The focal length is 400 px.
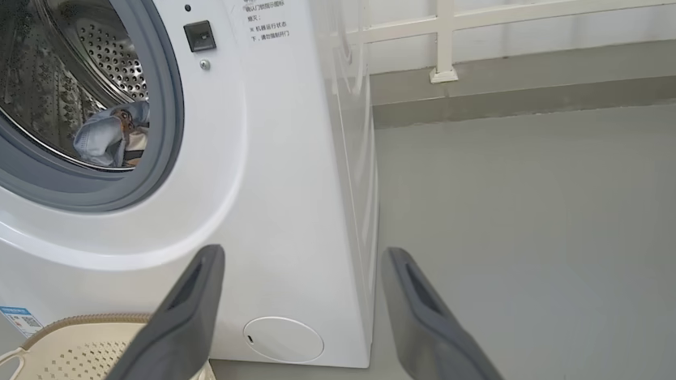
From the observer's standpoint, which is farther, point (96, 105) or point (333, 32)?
point (96, 105)

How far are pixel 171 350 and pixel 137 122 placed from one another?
0.536m

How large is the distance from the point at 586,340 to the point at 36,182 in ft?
2.319

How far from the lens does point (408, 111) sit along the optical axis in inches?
43.74

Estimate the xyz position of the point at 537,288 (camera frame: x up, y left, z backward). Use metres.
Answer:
(-0.145, -0.293, -0.622)

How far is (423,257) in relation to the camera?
70.6 centimetres

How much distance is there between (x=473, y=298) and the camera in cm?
62.1

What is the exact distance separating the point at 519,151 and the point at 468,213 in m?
0.261

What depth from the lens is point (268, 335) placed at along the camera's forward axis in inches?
19.57

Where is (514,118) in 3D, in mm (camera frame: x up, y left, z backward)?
(182, -447, -1074)

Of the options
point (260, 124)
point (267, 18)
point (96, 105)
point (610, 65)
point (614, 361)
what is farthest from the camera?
point (610, 65)

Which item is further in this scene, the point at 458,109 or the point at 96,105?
the point at 458,109

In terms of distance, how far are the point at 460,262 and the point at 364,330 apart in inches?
10.81

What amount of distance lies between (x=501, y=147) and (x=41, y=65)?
37.20 inches

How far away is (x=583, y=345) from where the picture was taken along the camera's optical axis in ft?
1.760

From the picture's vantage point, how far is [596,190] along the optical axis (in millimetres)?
793

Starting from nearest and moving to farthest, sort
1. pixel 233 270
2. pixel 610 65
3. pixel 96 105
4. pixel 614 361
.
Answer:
1. pixel 233 270
2. pixel 614 361
3. pixel 96 105
4. pixel 610 65

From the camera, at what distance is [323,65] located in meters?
0.305

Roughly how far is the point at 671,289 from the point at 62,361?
855mm

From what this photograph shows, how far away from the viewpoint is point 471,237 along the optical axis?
73.3 centimetres

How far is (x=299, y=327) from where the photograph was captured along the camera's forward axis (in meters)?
0.481

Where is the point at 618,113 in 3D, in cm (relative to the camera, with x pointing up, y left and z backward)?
(18.2, -66.6, -101.9)

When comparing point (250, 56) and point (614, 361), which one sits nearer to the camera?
point (250, 56)
